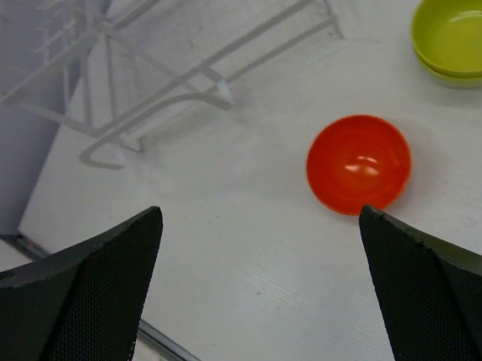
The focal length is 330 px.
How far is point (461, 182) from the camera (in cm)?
36.0
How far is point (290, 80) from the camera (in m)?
0.493
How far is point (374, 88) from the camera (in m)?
0.432
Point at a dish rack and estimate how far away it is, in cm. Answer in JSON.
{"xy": [191, 23], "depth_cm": 62.7}
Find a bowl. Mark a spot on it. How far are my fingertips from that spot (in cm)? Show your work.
Where the fingertips would meet: at (261, 203), depth ~ 14.9 cm
Bowl: at (360, 158), depth ~ 39.4 cm
Ahead = object depth - fingertip depth = 39.4 - 14.9 = 24.5 cm
Right of the fingertips ~ 11.5 cm
Down from the fingertips ~ -2.5 cm
Distance = sqrt(ahead**2 + right**2 + down**2) = sqrt(24.5**2 + 11.5**2 + (-2.5)**2) = 27.2 cm
